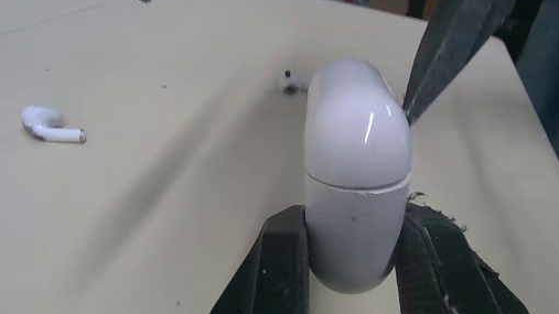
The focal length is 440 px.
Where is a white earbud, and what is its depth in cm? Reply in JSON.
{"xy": [43, 122], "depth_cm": 20.4}
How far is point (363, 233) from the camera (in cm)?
7.8
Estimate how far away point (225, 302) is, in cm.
6.7
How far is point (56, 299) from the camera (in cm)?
13.7
